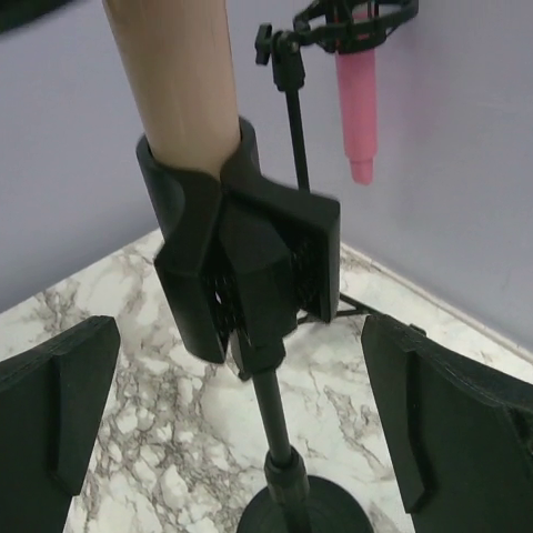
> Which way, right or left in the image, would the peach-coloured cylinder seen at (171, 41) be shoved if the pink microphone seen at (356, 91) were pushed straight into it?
Left.
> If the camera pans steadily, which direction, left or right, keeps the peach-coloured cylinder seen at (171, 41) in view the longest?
Left.
